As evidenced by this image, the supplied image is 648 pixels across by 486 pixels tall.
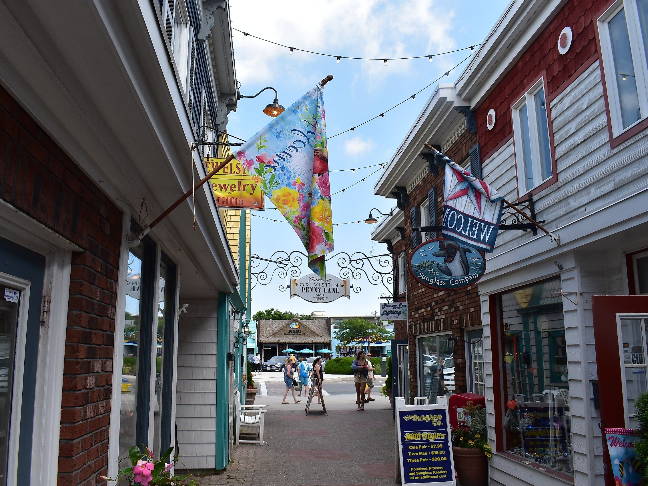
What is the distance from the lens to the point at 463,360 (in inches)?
394

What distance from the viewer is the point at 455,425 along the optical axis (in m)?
8.69

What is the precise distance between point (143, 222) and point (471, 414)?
6.23 meters

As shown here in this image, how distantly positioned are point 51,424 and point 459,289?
7.17 metres

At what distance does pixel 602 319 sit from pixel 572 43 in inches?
121

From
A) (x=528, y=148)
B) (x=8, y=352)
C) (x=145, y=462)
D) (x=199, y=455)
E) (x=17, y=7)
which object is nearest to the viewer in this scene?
(x=17, y=7)

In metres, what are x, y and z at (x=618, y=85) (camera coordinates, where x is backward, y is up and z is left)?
(-5.29, 1.46, -2.72)

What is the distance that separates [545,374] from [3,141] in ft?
20.4

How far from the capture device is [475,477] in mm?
7716

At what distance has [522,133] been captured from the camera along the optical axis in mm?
7308

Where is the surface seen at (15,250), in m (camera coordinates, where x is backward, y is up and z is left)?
(-2.50, -0.03, 1.37)

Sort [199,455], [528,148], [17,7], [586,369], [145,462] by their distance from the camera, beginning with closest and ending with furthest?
1. [17,7]
2. [145,462]
3. [586,369]
4. [528,148]
5. [199,455]

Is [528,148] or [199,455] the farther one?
[199,455]

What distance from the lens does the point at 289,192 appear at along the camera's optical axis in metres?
3.83

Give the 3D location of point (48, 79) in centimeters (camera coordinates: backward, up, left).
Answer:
(-218, 63, 107)

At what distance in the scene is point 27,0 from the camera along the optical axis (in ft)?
5.92

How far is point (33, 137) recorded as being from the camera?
7.68ft

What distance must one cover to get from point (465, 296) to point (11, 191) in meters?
8.56

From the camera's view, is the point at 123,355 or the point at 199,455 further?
the point at 199,455

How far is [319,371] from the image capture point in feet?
59.2

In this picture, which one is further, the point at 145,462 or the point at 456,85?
the point at 456,85

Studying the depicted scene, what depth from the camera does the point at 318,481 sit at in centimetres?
821

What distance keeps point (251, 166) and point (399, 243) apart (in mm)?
12958
